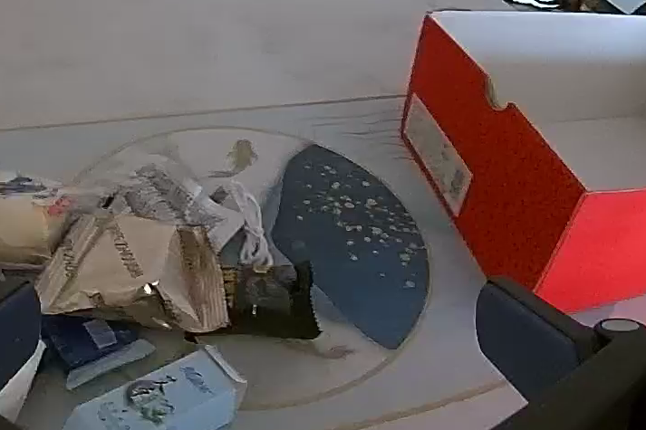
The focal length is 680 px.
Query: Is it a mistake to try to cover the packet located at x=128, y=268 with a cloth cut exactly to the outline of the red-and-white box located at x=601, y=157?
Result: no
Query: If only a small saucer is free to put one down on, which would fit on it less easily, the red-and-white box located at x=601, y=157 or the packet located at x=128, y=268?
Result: the red-and-white box
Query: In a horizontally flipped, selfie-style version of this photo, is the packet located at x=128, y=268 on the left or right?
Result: right
